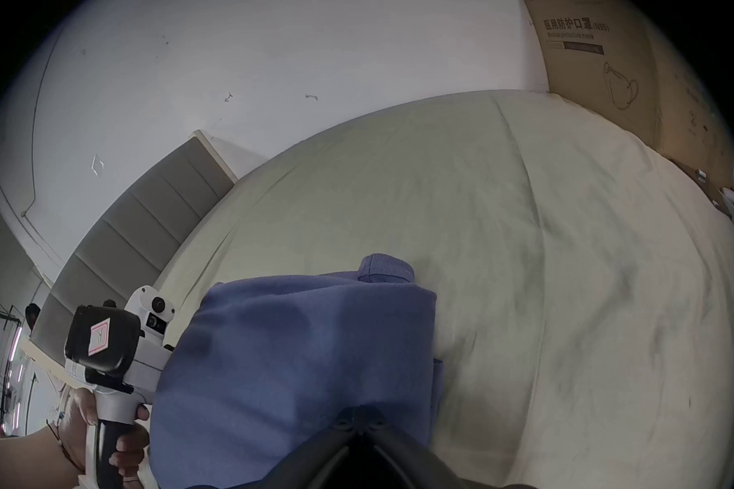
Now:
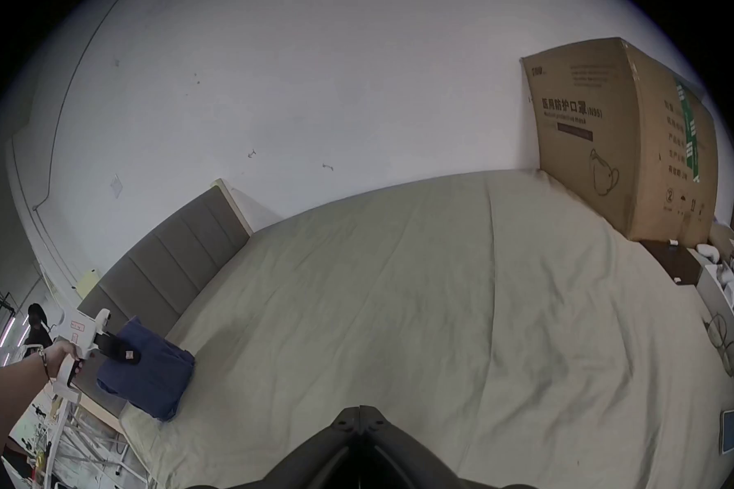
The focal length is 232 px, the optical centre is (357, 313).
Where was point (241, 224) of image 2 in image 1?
[224, 172]
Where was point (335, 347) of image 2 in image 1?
[302, 245]
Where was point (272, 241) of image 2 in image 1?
[253, 179]
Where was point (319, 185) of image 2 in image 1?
[304, 117]
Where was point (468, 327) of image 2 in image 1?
[495, 193]
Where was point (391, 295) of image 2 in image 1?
[380, 178]
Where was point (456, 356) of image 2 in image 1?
[485, 226]
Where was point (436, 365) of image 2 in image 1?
[454, 239]
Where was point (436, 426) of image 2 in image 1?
[469, 336]
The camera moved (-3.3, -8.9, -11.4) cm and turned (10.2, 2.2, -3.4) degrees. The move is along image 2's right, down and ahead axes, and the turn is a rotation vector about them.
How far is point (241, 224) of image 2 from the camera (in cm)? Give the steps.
Same point in image 1: (224, 172)
Lens distortion: too large to triangulate
Depth ≈ 112.5 cm
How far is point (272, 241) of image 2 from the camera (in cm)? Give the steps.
Same point in image 1: (253, 179)
Lens distortion: too large to triangulate
Depth ≈ 89.3 cm
